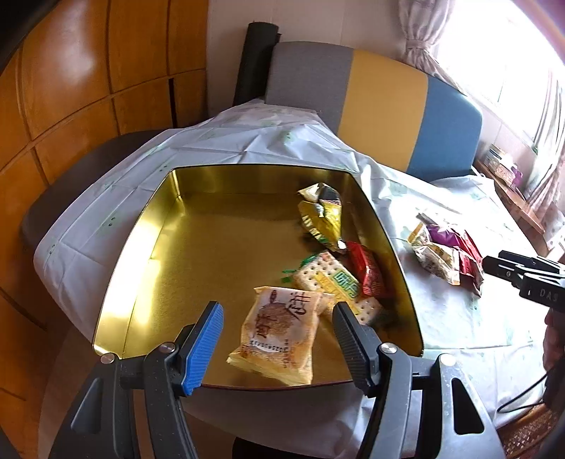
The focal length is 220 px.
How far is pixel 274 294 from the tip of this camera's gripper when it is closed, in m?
0.054

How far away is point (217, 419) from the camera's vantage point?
137mm

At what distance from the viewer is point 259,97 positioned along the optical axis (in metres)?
0.933

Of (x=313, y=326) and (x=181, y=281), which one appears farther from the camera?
(x=181, y=281)

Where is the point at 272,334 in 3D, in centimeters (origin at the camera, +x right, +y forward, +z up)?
(-0.4, 16.6, -7.1)

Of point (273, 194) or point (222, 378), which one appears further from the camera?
point (273, 194)

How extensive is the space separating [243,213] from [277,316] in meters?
0.166

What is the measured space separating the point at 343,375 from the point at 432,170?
42.28 inches

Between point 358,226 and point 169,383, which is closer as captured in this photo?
point 169,383

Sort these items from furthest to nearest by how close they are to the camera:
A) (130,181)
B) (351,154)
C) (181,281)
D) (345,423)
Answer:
(351,154), (130,181), (181,281), (345,423)

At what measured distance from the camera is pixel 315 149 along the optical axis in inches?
17.95

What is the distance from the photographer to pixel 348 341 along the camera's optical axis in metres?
0.083

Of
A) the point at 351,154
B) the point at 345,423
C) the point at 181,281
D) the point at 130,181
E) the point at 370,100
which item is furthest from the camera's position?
the point at 370,100

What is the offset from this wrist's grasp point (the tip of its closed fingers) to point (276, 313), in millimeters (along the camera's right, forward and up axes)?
(-1, 45, -21)

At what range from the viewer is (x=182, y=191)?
312 millimetres

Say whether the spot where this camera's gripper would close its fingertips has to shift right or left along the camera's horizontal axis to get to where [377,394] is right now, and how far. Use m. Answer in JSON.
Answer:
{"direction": "right", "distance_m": 0.034}

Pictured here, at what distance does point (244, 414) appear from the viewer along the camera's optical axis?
143 millimetres

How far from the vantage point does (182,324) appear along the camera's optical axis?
0.623ft

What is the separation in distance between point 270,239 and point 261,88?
102.6 cm

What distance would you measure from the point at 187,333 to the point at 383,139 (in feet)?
3.469

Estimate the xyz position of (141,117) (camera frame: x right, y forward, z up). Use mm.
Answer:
(-622, 719, 589)

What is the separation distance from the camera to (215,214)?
0.292 m

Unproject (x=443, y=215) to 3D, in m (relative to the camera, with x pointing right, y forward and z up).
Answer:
(0.354, 0.360, 0.066)

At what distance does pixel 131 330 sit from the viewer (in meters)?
0.176

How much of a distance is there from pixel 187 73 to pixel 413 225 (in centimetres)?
131.6

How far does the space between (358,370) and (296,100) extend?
41.54 inches

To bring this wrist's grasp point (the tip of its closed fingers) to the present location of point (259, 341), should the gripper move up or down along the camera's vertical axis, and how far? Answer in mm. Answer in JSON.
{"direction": "down", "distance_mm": 43}
